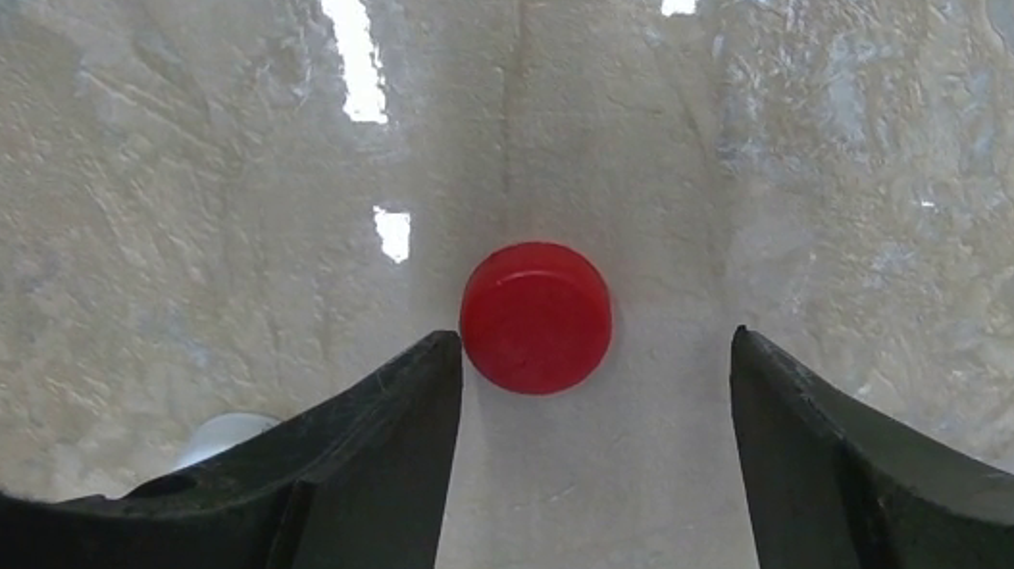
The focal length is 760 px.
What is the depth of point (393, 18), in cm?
14.2
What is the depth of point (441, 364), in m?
0.13
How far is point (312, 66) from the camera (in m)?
0.14
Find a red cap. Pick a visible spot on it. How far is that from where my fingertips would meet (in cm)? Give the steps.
Where the fingertips would meet: pixel (593, 346), depth ≈ 14.9 cm
Red cap: pixel (535, 318), depth ≈ 15.5 cm
Forward = object depth - fingertip depth = 15.5 - 14.9 = 0.6 cm
Right of the fingertips ≈ -1.2 cm
Down from the fingertips ≈ -0.5 cm
Total distance = √(forward² + right² + down²) = √(0.6² + (-1.2)² + (-0.5)²) = 1.4 cm
